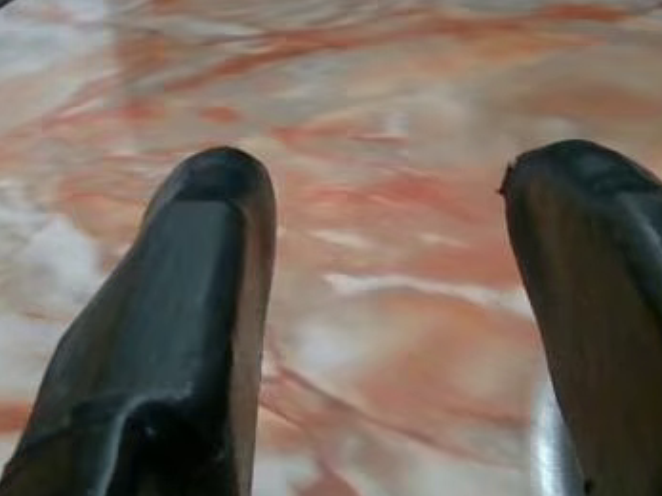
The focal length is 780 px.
Find the difference in distance from the camera, the spot at column 77, row 281 versus the spot at column 647, row 224.
7.9 inches
If I'm looking through this camera, how far away is the spot at column 191, row 42?
20.2 inches
Which is farther away in this picture, the spot at column 86, row 113 or the spot at column 458, row 439?
The spot at column 86, row 113
what is distance between the spot at column 77, row 281 and the spot at column 647, row 224
9.2 inches
